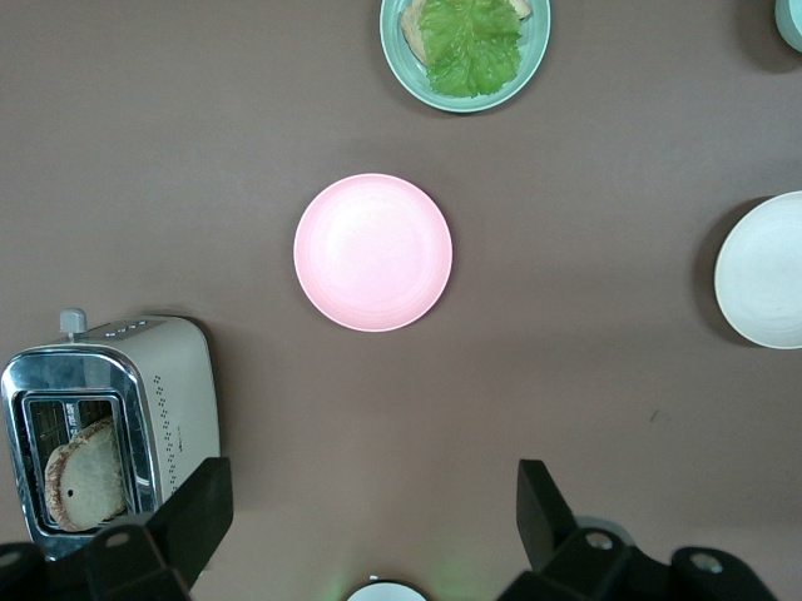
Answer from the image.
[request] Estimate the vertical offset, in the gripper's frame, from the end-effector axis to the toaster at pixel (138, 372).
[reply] Down 1.3 in
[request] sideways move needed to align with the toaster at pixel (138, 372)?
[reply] Left 10.2 in
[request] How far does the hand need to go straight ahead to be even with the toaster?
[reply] 12.6 in
